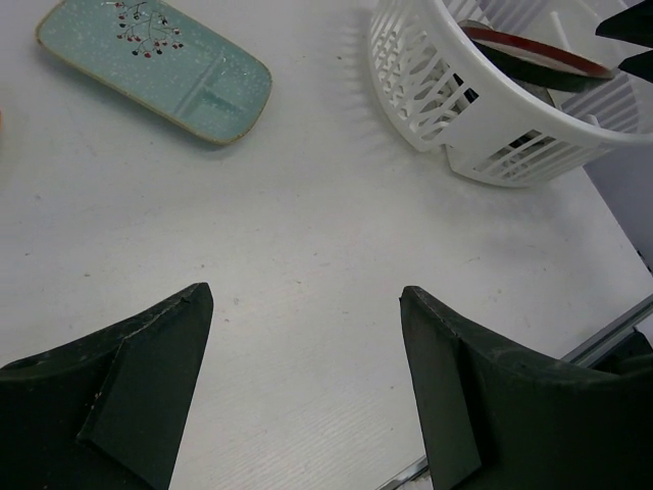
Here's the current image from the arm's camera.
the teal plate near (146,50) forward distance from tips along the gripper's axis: 13.7 in
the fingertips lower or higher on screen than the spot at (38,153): lower
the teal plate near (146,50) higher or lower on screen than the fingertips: higher
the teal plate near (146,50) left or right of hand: left
